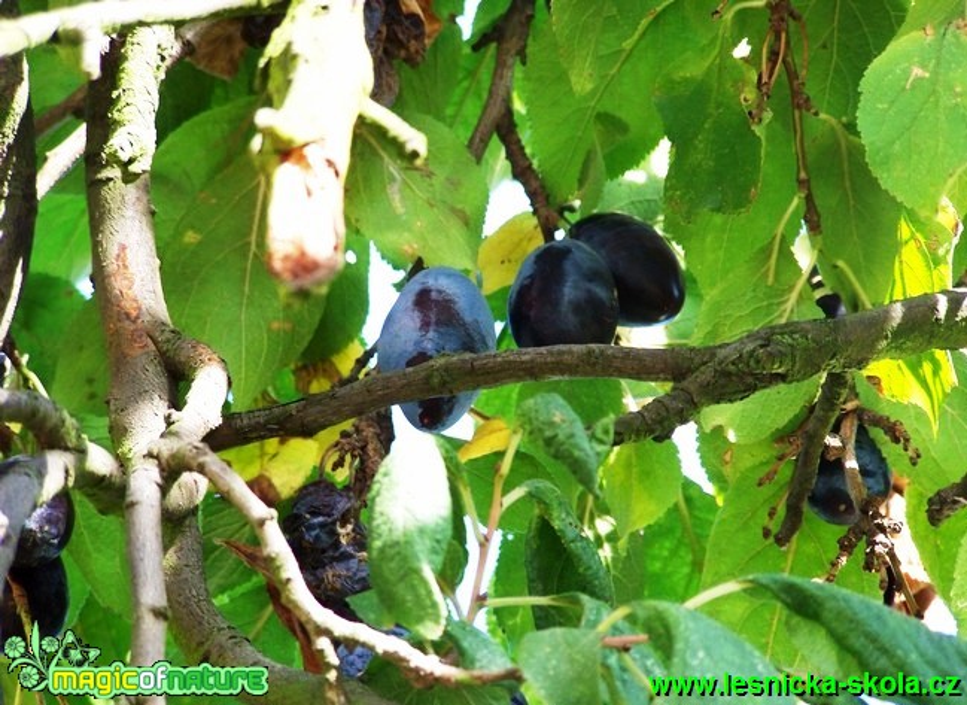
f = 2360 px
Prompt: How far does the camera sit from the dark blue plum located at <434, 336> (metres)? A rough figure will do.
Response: Approximately 0.61 metres

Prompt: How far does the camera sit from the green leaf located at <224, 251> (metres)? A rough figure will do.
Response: Approximately 0.66 metres

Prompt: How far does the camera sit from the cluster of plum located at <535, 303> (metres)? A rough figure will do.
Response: Approximately 0.65 metres

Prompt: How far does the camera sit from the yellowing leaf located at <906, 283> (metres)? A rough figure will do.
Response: Approximately 0.66 metres

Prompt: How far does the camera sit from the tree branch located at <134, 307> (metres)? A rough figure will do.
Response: Approximately 0.55 metres

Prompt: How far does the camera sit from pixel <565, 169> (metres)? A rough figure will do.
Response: Approximately 0.72 metres

